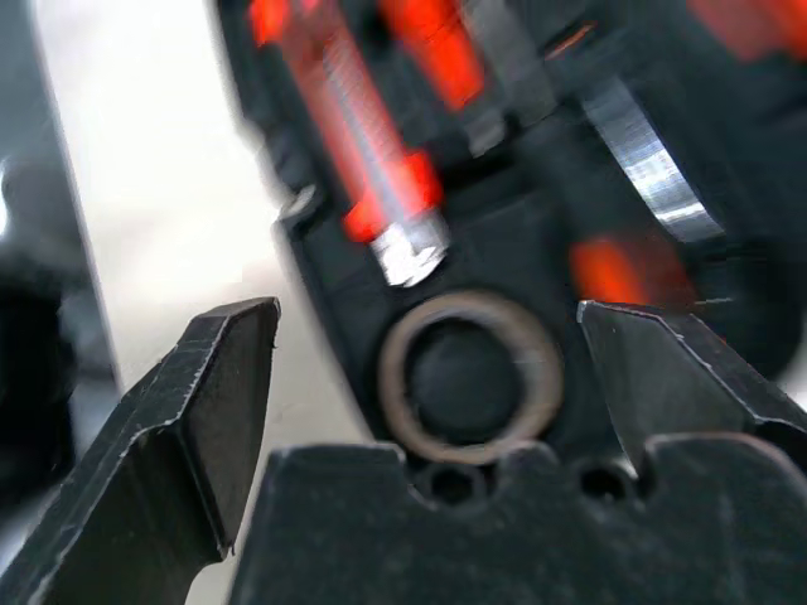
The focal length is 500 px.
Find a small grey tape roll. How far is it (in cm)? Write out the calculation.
Location: (469, 374)
Opposite edges: (378, 378), (563, 378)
Size in the image = 563 - 378 = 185 px
Actual size ≈ 5.0 cm
Depth = focal length · actual size / size in the image = 500 · 5.0 / 185 = 13.5 cm
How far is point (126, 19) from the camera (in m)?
0.213
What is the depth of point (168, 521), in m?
0.061
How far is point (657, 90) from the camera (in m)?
0.148
